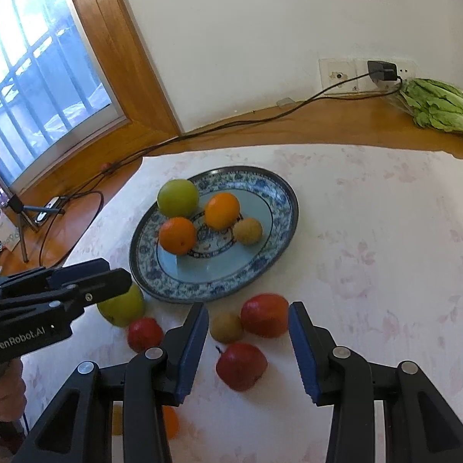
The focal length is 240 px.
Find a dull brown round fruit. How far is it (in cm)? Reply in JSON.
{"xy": [247, 231], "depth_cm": 19.5}
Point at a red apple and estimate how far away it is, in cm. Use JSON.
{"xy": [145, 335], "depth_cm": 15.5}
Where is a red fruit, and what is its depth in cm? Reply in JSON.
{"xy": [241, 364], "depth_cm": 12.7}
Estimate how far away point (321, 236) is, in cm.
20.1
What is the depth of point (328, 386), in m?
0.06
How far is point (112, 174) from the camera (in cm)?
45.2
